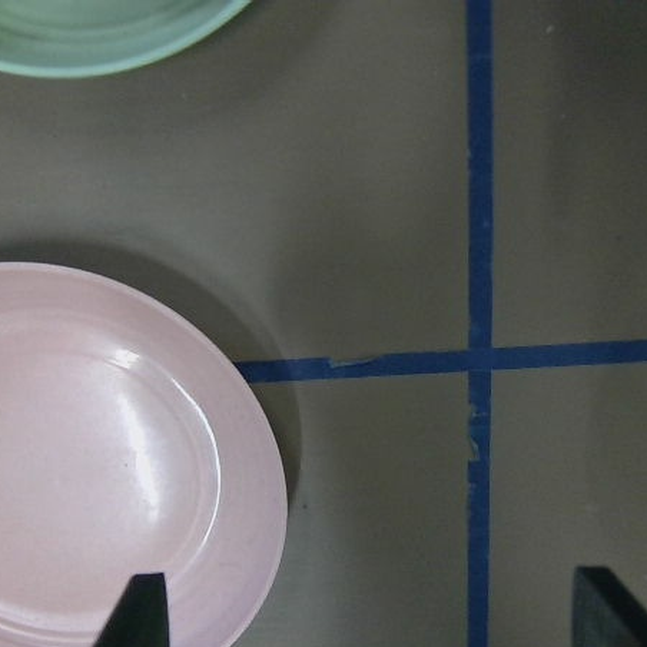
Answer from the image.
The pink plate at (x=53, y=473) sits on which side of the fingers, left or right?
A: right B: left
B: left
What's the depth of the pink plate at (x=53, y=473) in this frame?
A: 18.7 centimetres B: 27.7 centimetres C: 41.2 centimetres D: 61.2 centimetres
B: 27.7 centimetres
